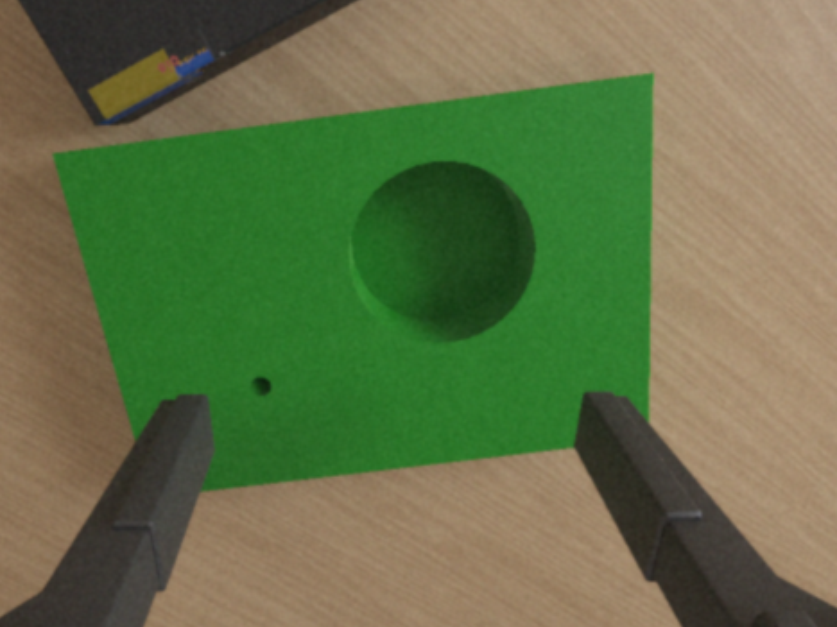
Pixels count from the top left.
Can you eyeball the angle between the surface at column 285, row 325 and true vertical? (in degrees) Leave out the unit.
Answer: 90
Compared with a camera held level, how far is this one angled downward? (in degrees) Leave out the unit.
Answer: 70
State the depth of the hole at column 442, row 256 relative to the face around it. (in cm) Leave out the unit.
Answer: 1.8
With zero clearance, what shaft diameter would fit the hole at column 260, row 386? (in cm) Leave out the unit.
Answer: 0.6
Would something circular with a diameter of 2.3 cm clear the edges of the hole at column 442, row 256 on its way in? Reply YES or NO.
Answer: YES
